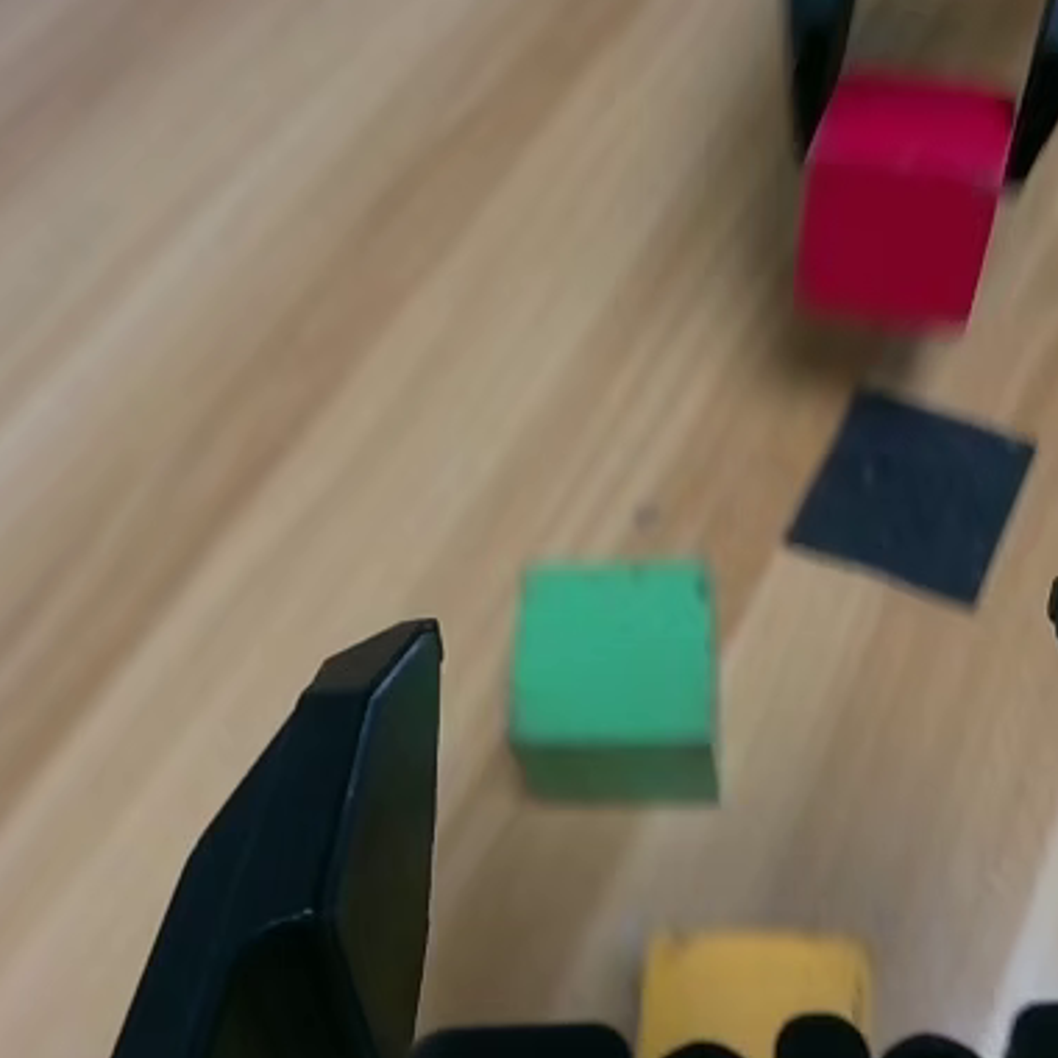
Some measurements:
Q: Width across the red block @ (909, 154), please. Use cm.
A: about 4 cm
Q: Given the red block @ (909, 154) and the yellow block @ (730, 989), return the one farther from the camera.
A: the red block
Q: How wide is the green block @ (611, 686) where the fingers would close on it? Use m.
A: about 0.04 m
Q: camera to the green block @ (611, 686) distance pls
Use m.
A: about 0.22 m
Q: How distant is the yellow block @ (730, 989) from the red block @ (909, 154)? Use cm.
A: about 17 cm
